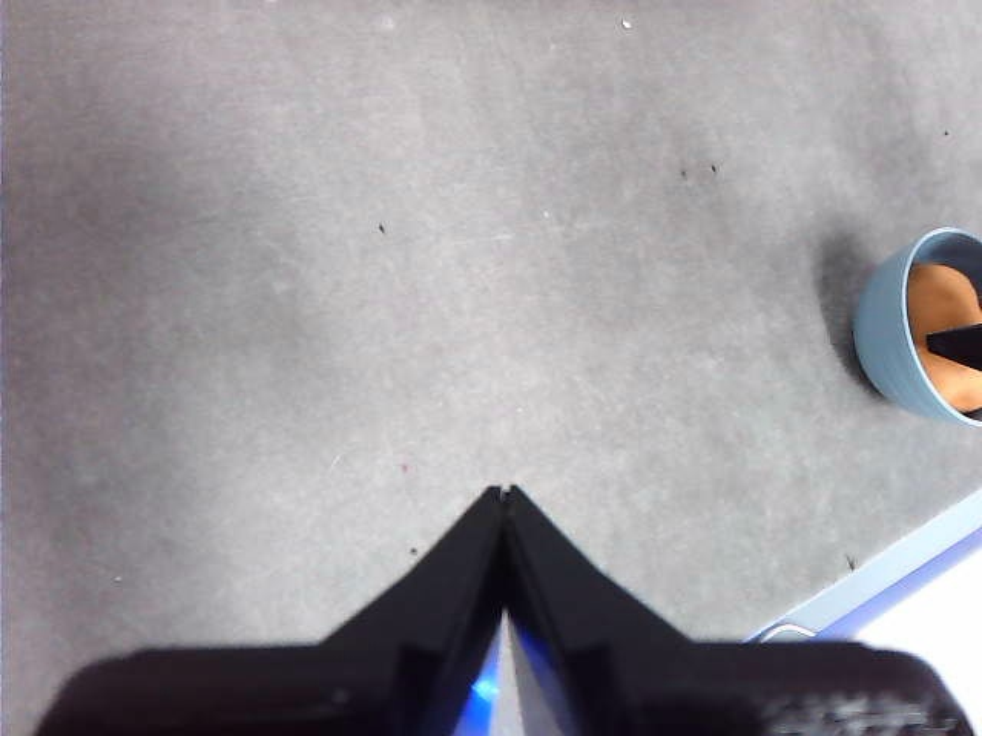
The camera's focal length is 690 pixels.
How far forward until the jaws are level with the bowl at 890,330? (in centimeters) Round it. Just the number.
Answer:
28
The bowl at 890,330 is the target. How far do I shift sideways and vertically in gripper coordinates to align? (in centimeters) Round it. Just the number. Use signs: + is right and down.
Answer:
(22, 5)
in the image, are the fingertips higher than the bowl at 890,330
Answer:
no
